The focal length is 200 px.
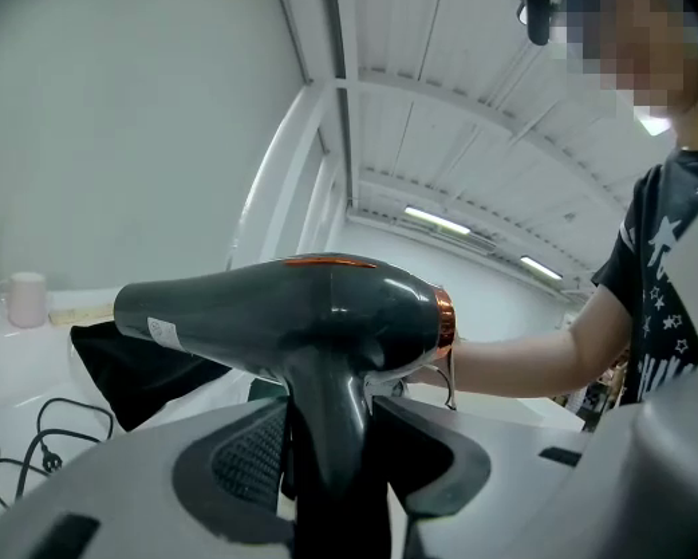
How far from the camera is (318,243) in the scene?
3.034m

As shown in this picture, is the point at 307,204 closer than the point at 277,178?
No

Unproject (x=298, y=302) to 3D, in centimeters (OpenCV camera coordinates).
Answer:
(-2.5, 1.1, 9.7)

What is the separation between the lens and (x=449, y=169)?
2.511 m

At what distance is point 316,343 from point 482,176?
323.1 centimetres

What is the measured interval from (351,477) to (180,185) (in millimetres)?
1020

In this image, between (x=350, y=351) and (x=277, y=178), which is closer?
(x=350, y=351)

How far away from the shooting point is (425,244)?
14.724 ft

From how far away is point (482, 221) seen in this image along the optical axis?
3080mm

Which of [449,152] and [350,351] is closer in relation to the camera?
[350,351]

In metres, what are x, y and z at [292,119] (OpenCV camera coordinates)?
(-0.399, -1.231, 1.314)

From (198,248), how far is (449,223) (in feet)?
12.006

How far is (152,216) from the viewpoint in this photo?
0.546 metres

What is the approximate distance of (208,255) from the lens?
937mm

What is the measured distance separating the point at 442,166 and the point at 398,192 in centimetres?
87.2

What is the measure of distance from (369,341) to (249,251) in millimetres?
1351

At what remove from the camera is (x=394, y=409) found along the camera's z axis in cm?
8.5

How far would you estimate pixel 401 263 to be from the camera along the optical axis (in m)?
4.488

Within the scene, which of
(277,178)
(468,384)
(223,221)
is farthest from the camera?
(277,178)

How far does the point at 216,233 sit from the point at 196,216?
0.187 metres

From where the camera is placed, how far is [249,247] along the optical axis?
1253 mm

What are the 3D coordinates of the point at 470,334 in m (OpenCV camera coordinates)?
(2.848, 1.221, 4.278)

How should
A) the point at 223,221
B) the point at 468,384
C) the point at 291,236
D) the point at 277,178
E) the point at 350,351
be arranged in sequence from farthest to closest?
1. the point at 291,236
2. the point at 277,178
3. the point at 223,221
4. the point at 468,384
5. the point at 350,351
